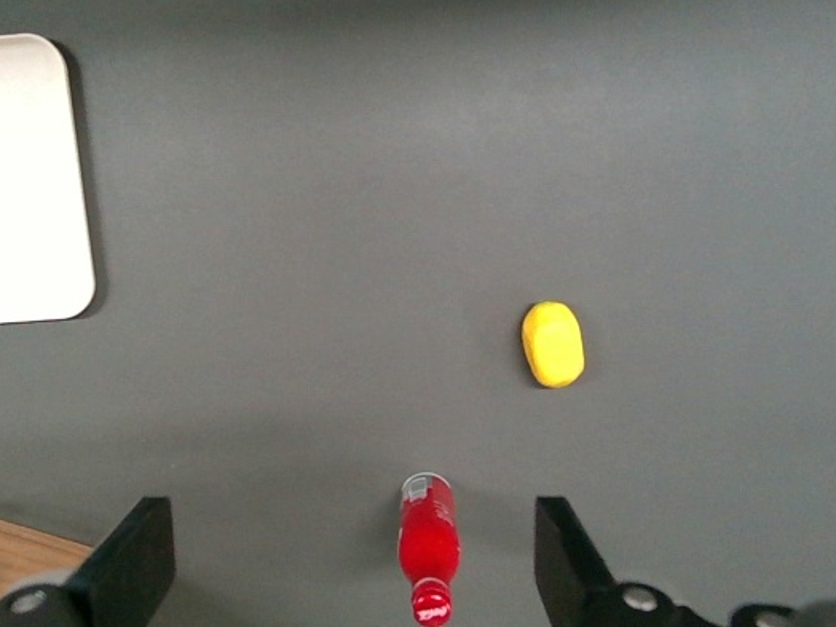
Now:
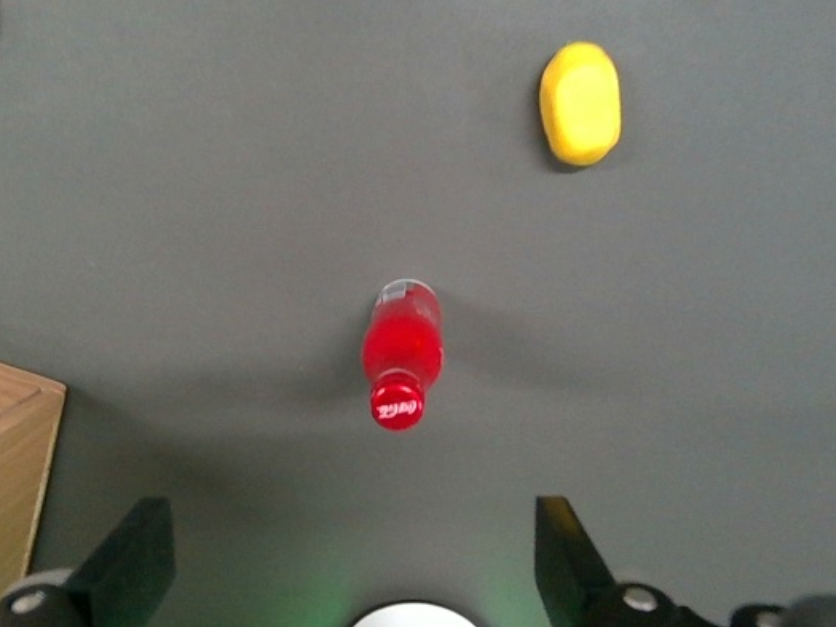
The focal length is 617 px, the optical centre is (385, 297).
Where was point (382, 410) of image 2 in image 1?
[421, 614]
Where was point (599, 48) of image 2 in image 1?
[563, 305]
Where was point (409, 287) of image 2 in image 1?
[428, 484]
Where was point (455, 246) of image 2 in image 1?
[461, 446]
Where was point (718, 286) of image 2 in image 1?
[669, 469]
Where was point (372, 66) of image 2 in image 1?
[393, 315]
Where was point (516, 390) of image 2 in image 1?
[515, 557]
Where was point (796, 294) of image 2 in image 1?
[731, 473]
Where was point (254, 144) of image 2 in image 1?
[303, 374]
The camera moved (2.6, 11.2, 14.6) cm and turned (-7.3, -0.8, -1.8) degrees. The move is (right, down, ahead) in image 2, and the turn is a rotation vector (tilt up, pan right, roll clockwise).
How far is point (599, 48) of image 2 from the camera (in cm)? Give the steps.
Same point in image 1: (563, 305)
Lens distortion: small
With the camera's turn undone = (563, 305) rotated by (7.3, 0.8, 1.8) degrees = (574, 232)
Shift in y = 232 - 48 = 184 px
Pixels from centre = 232 - 297 = -65 px
Depth = (focal length * move down - pixels from centre * move ahead) / shift = (617 * 11.2 - (-65) * 14.6) / 184 = (6910.4 - (-949)) / 184 = 7859.4 / 184 = 42.7 cm
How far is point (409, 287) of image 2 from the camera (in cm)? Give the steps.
Same point in image 1: (428, 484)
Lens distortion: small
With the camera's turn undone = (428, 484) rotated by (7.3, 0.8, 1.8) degrees = (431, 402)
Shift in y = 402 - 287 = 115 px
Pixels from centre = 402 - 297 = 105 px
Depth = (focal length * move down - pixels from centre * move ahead) / shift = (617 * 11.2 - 105 * 14.6) / 115 = (6910.4 - 1533) / 115 = 5377.4 / 115 = 46.8 cm
